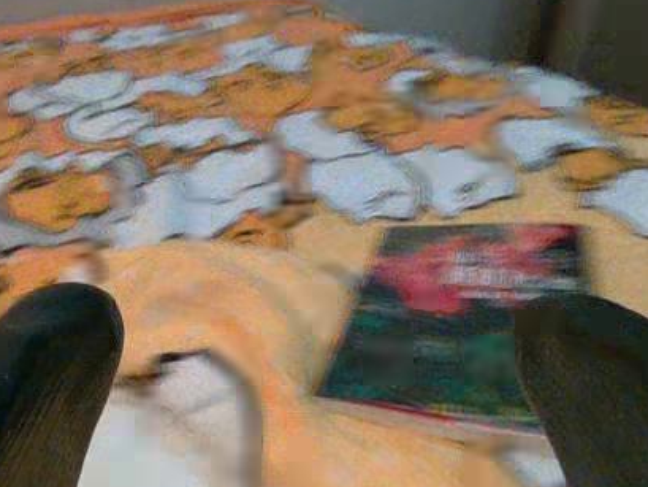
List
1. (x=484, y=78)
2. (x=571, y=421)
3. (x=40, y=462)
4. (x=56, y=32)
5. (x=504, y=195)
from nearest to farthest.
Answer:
(x=40, y=462), (x=571, y=421), (x=504, y=195), (x=484, y=78), (x=56, y=32)

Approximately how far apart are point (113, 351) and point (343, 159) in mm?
545

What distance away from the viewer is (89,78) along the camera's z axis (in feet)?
2.756

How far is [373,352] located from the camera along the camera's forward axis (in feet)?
1.198

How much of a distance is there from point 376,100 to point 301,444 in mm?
550

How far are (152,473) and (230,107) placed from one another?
0.527m

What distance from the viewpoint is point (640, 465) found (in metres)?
0.077

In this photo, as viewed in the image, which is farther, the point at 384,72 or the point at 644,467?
the point at 384,72

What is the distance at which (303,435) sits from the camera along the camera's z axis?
1.006 feet

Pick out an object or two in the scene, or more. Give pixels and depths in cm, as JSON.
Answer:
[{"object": "book", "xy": [453, 314], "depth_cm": 39.0}]

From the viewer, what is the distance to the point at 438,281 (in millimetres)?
426

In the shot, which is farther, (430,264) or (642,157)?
(642,157)

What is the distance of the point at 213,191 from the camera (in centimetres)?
56.8

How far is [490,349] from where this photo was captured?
1.178 feet

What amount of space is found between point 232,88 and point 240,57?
0.130 m

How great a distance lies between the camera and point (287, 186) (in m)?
0.578

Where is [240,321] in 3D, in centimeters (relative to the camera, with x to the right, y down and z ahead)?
(-4.8, 4.4, 36.1)

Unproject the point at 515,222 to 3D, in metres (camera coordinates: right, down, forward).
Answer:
(0.149, -0.016, 0.522)
